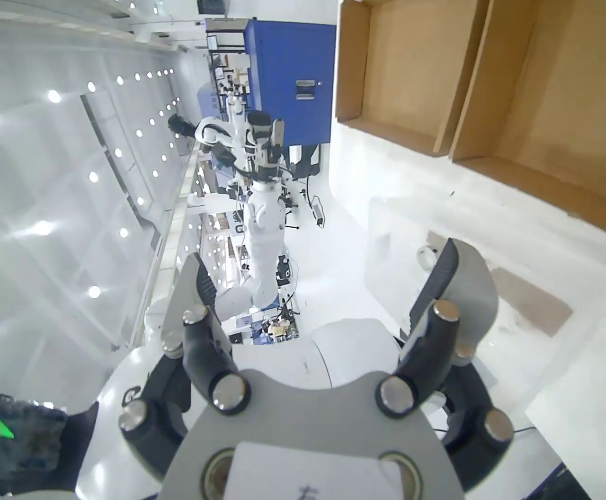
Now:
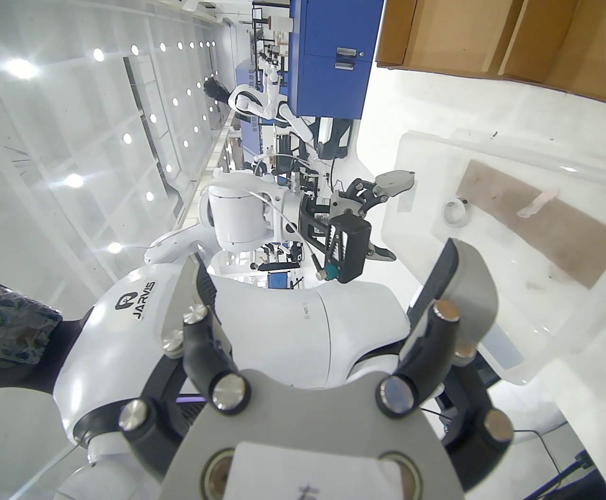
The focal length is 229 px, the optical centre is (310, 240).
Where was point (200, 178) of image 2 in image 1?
[174, 206]
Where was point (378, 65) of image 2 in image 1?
[339, 120]
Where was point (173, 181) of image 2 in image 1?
[147, 213]
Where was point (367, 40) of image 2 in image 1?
[323, 72]
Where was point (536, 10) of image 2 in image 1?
[480, 102]
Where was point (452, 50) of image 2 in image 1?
[405, 111]
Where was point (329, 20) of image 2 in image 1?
[285, 55]
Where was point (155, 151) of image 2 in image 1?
[123, 186]
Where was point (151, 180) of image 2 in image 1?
[124, 216]
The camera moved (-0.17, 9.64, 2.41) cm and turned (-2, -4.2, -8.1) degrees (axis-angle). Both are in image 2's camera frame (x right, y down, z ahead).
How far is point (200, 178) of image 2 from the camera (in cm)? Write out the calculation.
In image 1: (174, 206)
Lens distortion: small
Corrected for the turn = (174, 206) rotated by (2, 4.2, 8.1) degrees = (201, 182)
Shift in y = 182 − 178 = 4 px, too small to triangulate
Estimated depth ≈ 629.6 cm
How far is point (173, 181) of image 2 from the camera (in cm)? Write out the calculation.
In image 1: (147, 213)
Lens distortion: too large to triangulate
Estimated depth ≈ 556.3 cm
